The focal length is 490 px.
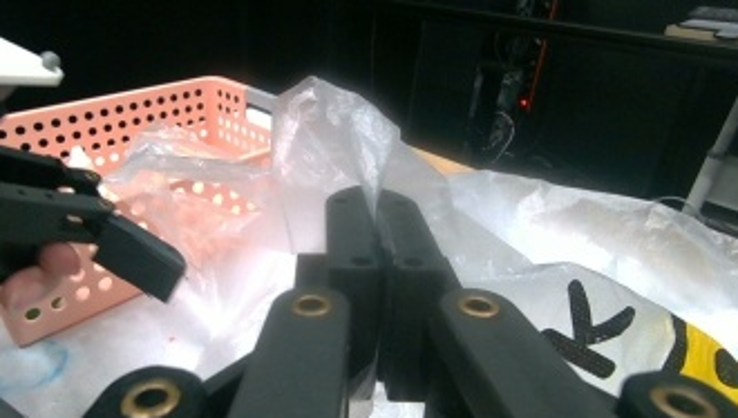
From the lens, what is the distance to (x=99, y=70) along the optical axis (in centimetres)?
111.4

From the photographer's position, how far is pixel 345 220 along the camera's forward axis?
0.324 ft

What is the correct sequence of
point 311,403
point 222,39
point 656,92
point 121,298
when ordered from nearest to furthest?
1. point 311,403
2. point 121,298
3. point 222,39
4. point 656,92

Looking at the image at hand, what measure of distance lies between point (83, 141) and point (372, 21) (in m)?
1.176

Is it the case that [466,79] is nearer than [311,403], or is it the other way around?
[311,403]

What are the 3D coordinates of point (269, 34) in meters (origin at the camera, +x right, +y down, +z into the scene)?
(-0.306, -0.533, 1.468)

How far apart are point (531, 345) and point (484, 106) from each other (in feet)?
6.486

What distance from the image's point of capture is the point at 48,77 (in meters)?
0.159

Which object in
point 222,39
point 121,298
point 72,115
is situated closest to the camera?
point 121,298

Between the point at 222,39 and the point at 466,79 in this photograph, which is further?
the point at 466,79

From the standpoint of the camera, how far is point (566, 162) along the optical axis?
6.333ft

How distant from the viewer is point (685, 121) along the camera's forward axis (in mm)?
1510

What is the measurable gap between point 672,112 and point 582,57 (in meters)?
0.397

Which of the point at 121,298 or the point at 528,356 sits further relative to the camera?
the point at 121,298

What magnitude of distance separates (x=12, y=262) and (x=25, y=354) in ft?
0.397

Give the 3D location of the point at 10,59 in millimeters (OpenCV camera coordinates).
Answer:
(-120, -50, 152)

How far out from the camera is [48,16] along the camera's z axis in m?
0.989

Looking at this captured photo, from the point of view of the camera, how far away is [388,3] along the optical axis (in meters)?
1.265

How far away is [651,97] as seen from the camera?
160.1cm

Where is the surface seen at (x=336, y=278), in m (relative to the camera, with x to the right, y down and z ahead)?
(-0.006, 0.012, 0.081)

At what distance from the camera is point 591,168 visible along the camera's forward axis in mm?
1833

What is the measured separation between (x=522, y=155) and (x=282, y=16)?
113.1 cm

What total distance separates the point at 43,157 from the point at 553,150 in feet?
6.516
